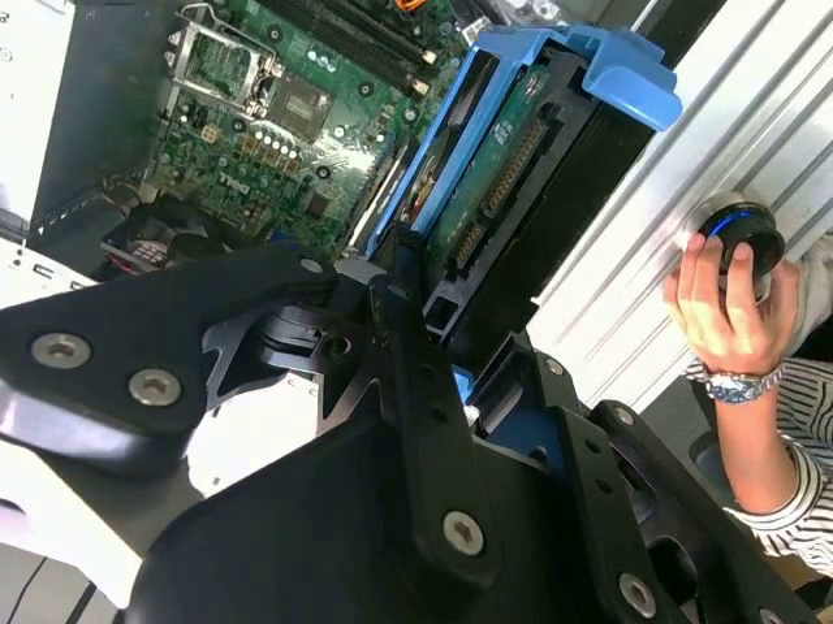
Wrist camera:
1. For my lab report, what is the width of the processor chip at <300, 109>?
4.1 cm
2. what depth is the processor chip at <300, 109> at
39.9 cm
